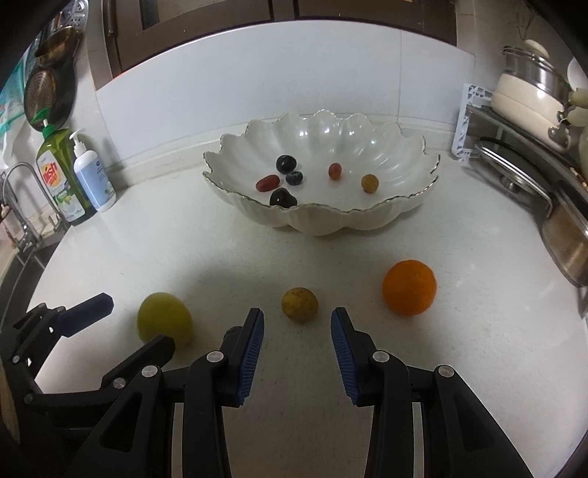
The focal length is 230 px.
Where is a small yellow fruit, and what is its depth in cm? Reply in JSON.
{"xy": [164, 314], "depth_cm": 13.7}
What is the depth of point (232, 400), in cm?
6.3
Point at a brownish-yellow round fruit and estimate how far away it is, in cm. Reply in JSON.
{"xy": [298, 302], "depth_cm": 16.0}
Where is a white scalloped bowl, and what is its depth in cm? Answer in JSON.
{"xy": [321, 140], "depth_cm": 34.1}
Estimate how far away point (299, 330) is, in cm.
16.8
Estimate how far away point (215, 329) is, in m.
0.172
